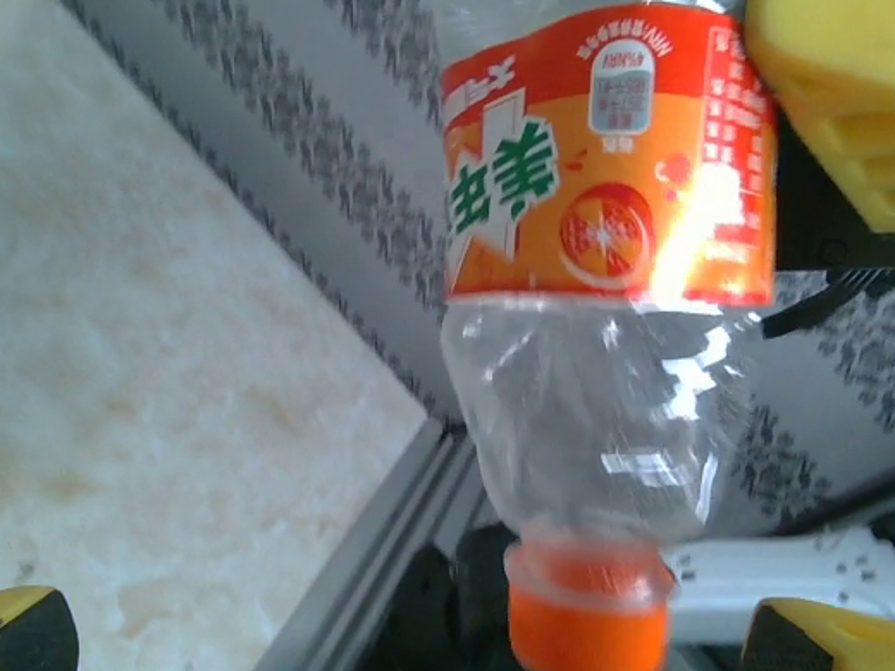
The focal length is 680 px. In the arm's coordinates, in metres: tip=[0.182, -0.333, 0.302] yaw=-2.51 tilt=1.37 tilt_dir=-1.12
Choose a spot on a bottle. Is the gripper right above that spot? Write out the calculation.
Bottle: pixel (604, 167)
Where the gripper would land: below the picture
Gap right in the picture ≈ -0.011 m
Gap up in the picture ≈ 0.045 m
Picture right, in the arm's axes = (cos(yaw), sin(yaw)) = (cos(-2.51), sin(-2.51)) = (-0.807, -0.590)
Picture up, in the arm's axes = (-sin(yaw), cos(yaw)) = (0.590, -0.807)
Move = gap right · picture right + gap up · picture up = -0.011 · (-0.807, -0.590) + 0.045 · (0.590, -0.807) = (0.035, -0.030) m
New position = tip + move = (0.182, -0.333) + (0.035, -0.030) = (0.217, -0.363) m
Length of the move = √(0.035² + (-0.030)²) = 0.046 m
Lined up (within 0.02 m)? 0.046 ≥ 0.02, so no
